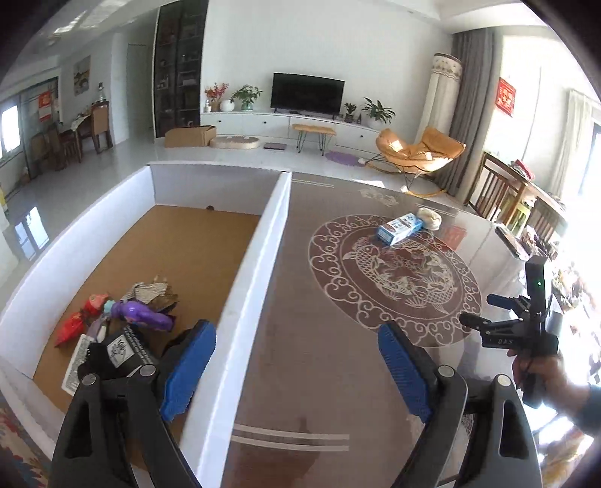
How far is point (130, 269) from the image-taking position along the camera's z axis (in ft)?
0.99

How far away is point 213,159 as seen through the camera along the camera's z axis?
82.02 inches

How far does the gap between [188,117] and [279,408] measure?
342.7 centimetres

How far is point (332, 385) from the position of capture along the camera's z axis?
22.1 centimetres

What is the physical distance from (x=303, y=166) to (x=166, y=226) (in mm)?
1917

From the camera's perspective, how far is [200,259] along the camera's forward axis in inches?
13.25

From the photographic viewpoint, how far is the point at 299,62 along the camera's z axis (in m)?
2.04

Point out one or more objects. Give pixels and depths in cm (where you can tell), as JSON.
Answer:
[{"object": "black box", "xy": [124, 355]}, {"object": "purple toy", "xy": [145, 314], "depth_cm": 20.1}, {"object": "white-walled box", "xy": [263, 240], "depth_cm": 23.0}, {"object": "ball", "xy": [430, 217], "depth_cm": 46.5}, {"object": "carton", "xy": [400, 228], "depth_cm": 43.4}, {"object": "red packet", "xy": [75, 325]}]

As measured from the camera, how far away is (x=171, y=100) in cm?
228.9

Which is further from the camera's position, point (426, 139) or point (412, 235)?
point (426, 139)

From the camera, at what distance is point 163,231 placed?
377 mm

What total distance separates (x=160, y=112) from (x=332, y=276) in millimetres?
3572

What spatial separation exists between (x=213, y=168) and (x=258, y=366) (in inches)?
13.29

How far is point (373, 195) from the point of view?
0.59 metres

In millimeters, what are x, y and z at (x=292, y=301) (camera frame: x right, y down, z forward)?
(-2, 54, 301)

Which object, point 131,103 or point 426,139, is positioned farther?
point 131,103

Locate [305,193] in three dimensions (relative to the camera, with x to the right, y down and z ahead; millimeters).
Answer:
(26, -160, 536)

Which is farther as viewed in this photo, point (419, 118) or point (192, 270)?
point (419, 118)
